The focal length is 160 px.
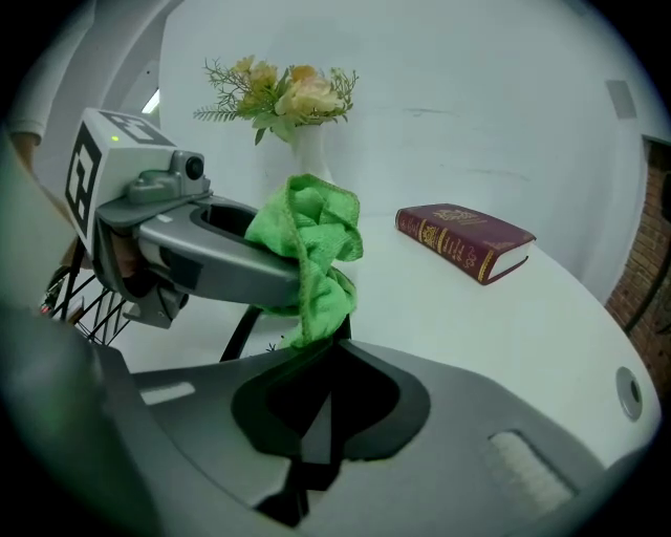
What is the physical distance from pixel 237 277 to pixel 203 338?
142mm

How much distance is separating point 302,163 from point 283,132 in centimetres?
6.7

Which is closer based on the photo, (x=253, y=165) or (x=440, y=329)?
(x=440, y=329)

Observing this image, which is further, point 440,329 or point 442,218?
point 442,218

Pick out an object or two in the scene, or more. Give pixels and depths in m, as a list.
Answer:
- cloth (309, 245): 0.081 m

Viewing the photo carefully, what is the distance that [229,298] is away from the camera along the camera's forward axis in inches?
2.79

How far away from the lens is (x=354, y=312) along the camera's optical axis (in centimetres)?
15.5

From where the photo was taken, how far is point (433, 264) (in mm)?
204

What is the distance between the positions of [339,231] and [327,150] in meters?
0.393

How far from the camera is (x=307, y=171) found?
0.673ft

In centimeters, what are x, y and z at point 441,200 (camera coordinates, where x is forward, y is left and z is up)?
(37.8, -29.1, 18.0)

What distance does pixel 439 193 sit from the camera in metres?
0.369

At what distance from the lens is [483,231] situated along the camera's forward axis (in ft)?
0.586

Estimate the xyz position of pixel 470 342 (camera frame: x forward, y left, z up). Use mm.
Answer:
(103, -113, -66)

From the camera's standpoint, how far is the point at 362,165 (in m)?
0.371

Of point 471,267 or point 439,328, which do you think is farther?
point 471,267

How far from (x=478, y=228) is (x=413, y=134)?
11.78 inches

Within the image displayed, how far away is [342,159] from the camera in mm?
371
